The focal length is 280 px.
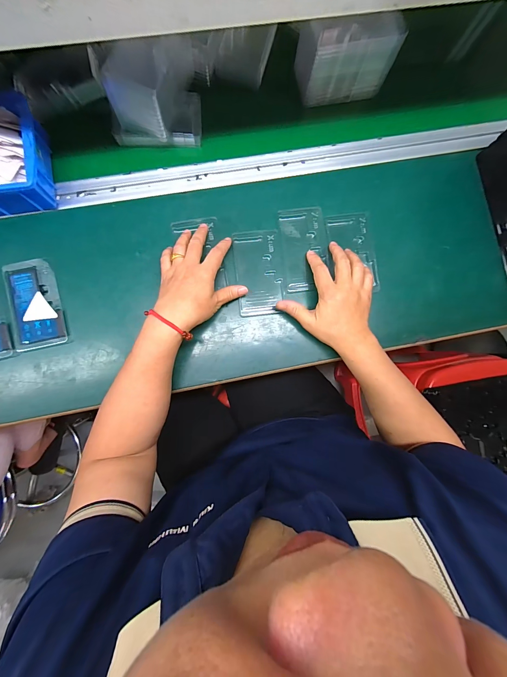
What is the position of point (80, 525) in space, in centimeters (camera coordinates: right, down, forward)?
(-17.3, 18.6, 27.5)

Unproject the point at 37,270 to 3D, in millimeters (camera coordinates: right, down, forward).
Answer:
(-310, -97, 397)

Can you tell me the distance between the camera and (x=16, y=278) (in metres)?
0.392

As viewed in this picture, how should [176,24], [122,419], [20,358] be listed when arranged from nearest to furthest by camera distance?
[176,24]
[122,419]
[20,358]

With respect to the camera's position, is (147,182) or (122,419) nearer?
(122,419)

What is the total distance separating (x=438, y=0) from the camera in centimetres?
27.7

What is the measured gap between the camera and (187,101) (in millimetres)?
421

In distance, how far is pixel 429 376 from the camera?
2.356ft

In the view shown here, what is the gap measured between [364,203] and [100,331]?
0.455 m

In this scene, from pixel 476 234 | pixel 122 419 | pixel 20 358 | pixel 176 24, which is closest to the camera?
pixel 176 24

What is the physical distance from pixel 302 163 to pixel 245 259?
19.0cm

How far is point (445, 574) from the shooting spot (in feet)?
0.526

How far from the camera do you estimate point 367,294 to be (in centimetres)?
39.8

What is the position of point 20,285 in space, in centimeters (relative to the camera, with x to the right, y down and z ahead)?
(-33.1, -7.6, 39.1)

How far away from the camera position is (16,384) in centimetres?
39.5

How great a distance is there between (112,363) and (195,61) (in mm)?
463

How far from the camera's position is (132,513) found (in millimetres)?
298

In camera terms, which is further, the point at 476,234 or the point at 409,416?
the point at 476,234

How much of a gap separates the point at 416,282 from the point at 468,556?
382mm

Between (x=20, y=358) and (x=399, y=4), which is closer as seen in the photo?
(x=399, y=4)

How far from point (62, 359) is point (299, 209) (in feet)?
1.370

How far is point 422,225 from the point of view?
450 mm

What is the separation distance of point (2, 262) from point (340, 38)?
56.9cm
